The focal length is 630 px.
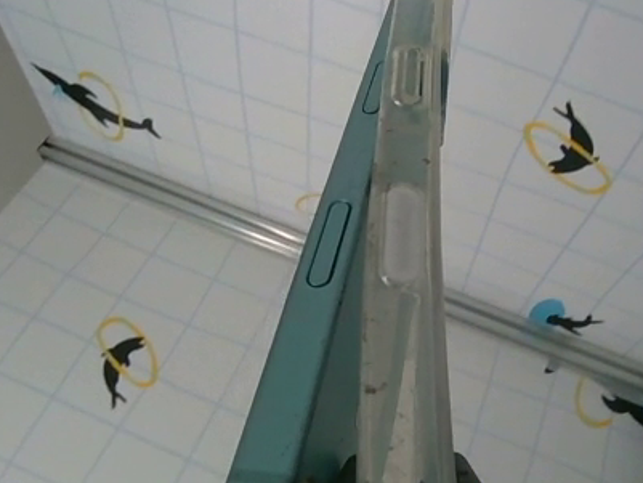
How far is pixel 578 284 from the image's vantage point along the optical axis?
74.1cm

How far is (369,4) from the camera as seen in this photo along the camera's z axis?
1.830 ft

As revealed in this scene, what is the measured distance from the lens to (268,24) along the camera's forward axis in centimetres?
63.2

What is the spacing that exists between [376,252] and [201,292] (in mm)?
835

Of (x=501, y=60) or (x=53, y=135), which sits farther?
(x=53, y=135)

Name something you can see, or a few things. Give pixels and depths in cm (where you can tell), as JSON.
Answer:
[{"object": "clear phone case", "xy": [412, 241]}, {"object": "teal phone", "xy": [307, 357], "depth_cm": 9.0}]

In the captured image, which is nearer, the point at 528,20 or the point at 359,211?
the point at 359,211

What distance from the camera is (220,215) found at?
36.99 inches

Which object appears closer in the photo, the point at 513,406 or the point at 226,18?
the point at 226,18

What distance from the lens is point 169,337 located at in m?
0.869

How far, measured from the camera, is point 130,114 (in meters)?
0.872

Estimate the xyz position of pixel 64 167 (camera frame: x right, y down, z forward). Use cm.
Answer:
(-38.6, -11.1, 100.3)

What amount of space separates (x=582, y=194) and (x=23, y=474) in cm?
71.9

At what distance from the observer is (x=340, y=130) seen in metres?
0.710

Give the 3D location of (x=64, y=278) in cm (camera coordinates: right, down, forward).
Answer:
(-35.2, 5.2, 91.2)

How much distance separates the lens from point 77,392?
83.0cm

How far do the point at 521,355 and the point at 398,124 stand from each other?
81.5 cm

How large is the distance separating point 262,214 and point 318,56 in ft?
1.113
